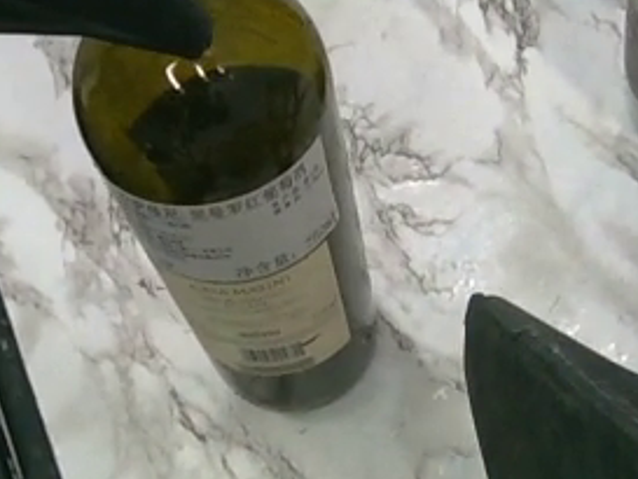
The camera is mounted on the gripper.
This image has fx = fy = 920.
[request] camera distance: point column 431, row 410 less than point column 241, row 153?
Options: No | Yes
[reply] No
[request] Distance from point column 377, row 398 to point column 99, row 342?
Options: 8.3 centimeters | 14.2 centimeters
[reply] 14.2 centimeters
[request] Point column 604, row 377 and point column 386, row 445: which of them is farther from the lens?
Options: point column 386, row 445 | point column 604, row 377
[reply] point column 386, row 445
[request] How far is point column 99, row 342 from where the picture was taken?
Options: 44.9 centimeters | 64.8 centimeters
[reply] 44.9 centimeters
